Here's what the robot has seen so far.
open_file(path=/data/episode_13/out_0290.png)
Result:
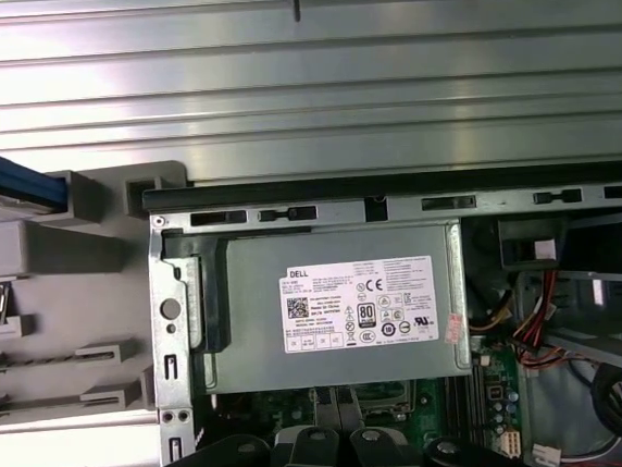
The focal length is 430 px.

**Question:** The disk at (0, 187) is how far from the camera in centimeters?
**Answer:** 25.8 cm

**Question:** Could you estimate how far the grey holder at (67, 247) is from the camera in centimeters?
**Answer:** 27.3 cm

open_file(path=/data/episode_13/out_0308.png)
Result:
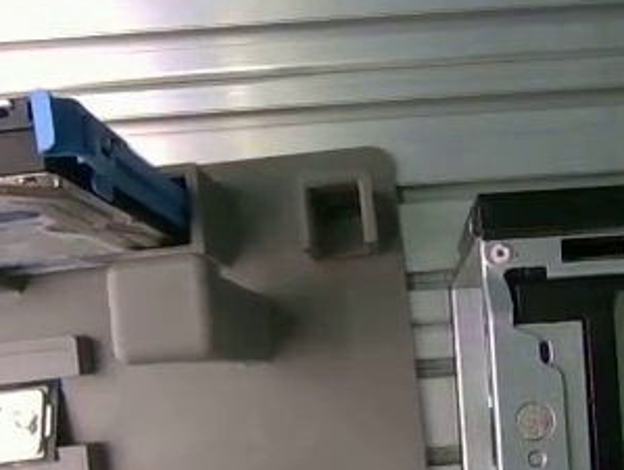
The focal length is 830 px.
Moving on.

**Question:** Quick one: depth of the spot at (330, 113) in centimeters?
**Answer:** 38.7 cm

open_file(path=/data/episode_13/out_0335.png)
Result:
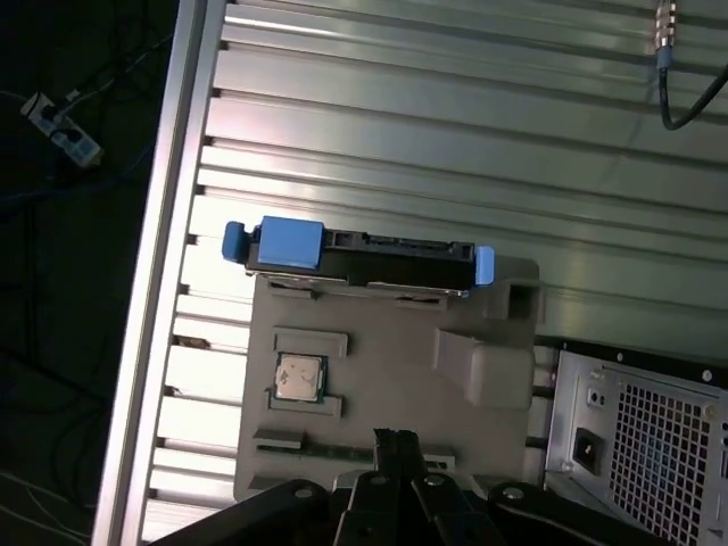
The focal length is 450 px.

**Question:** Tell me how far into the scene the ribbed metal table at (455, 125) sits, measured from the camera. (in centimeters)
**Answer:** 35.8 cm

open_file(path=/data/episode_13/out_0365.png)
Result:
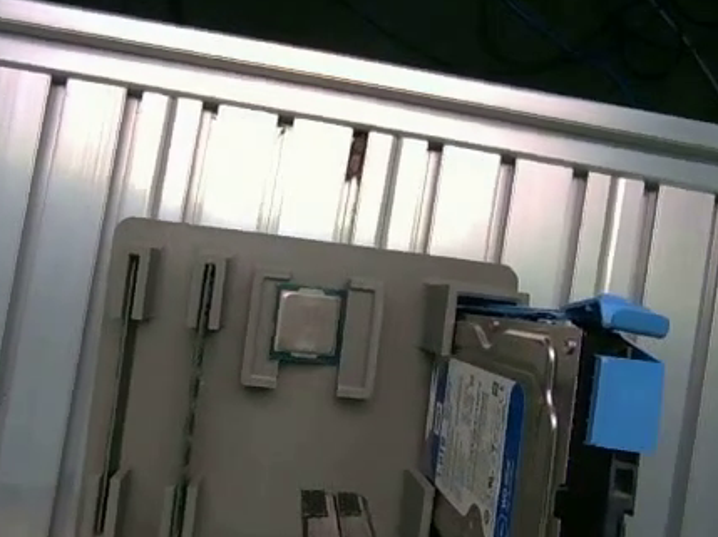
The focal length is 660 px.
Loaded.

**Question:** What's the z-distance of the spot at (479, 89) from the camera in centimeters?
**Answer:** 35.2 cm

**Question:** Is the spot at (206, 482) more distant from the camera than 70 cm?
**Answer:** No

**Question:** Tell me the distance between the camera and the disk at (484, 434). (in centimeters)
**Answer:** 25.7 cm

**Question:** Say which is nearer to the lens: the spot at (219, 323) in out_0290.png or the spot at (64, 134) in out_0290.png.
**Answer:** The spot at (219, 323) in out_0290.png

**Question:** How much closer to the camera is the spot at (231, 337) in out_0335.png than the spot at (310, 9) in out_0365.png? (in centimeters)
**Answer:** 76.4 cm

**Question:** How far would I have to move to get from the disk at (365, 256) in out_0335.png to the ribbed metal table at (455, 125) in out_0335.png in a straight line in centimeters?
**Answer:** 20.8 cm

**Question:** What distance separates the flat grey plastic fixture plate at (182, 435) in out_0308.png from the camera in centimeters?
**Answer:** 36.8 cm

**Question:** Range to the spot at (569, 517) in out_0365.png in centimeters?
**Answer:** 19.7 cm

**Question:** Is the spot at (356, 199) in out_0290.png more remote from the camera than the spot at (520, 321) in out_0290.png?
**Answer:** No

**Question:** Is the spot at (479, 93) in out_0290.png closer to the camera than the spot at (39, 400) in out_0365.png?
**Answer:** No

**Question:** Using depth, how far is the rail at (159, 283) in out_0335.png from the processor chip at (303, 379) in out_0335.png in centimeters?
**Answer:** 13.6 cm

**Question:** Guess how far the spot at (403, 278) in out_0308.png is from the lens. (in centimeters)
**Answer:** 36.7 cm

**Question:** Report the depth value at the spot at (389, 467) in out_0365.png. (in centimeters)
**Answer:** 33.6 cm

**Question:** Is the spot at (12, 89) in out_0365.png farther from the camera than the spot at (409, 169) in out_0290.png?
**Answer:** No

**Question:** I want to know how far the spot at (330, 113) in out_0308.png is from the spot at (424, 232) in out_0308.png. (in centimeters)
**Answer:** 7.0 cm

